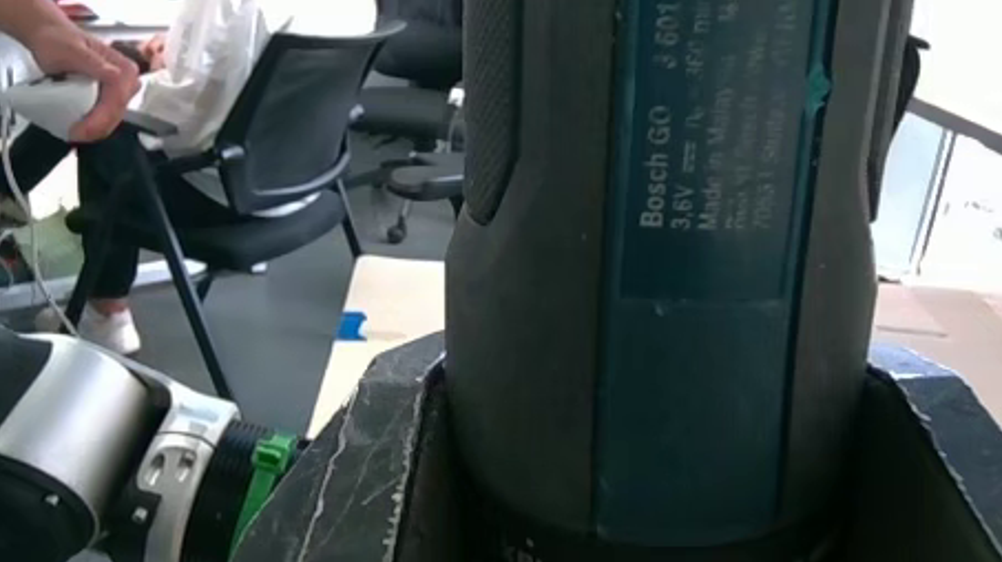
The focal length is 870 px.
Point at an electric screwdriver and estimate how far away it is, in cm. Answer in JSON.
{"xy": [680, 125], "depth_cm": 6.0}
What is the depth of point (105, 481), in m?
0.309
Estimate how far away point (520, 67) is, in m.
0.063
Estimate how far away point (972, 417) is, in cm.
7.0
